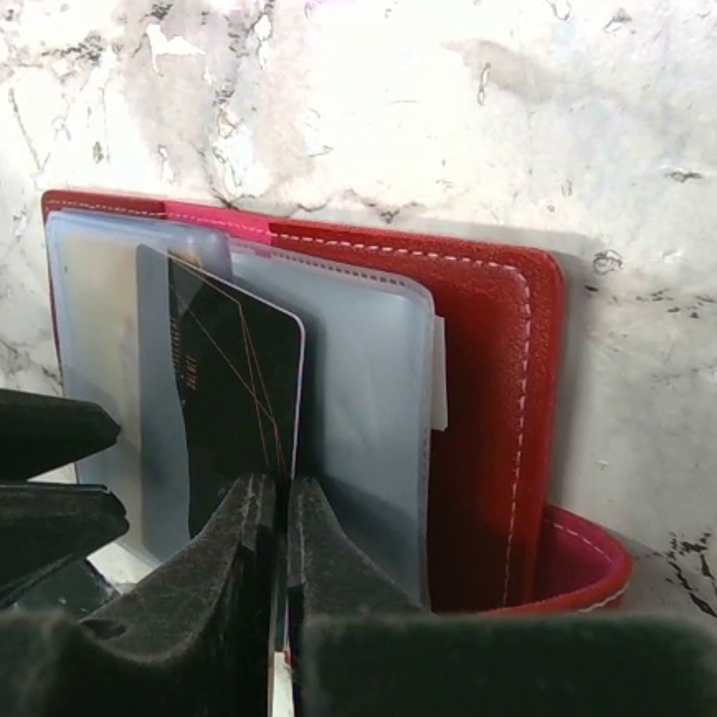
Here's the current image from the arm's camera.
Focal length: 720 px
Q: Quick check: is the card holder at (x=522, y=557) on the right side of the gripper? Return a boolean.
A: True
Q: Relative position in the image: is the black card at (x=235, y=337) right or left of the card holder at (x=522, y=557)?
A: Left.
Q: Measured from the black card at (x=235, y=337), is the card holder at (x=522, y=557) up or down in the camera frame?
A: Down.
